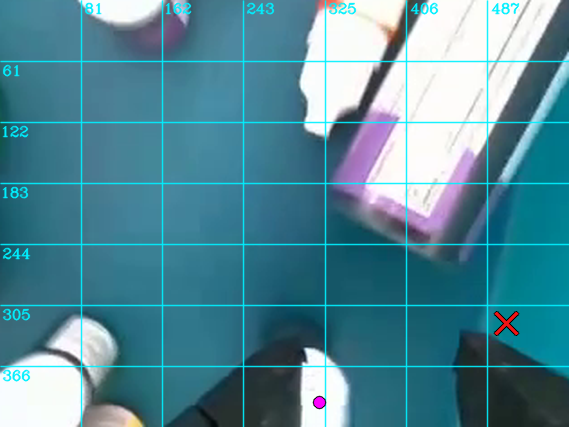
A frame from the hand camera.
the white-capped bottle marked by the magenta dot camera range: 5 inches
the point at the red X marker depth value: 6 inches
